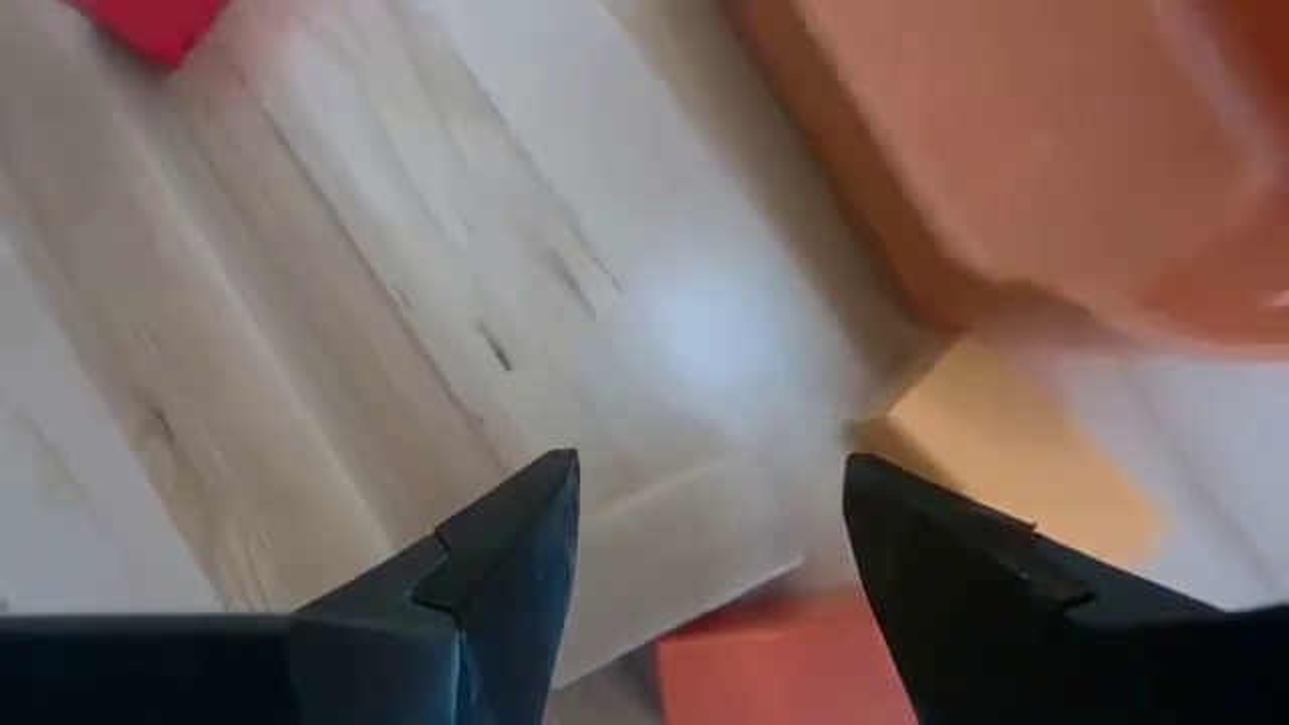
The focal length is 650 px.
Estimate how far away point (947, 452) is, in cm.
14.3
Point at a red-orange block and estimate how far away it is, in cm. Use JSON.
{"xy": [786, 661], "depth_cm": 14.2}
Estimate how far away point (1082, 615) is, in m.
0.056
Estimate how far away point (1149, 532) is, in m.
0.141
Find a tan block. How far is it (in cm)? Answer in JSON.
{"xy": [675, 528], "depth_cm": 16.8}
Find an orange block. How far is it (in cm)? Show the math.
Location: (1010, 468)
Opposite edges: (907, 391), (1151, 502)
Apparent span = √((1151 − 907)² + (502 − 391)²) = 268 px
Real span ≈ 5.8 cm
Depth = focal length × real span / apparent span = 650 × 5.8 / 268 = 14.1 cm
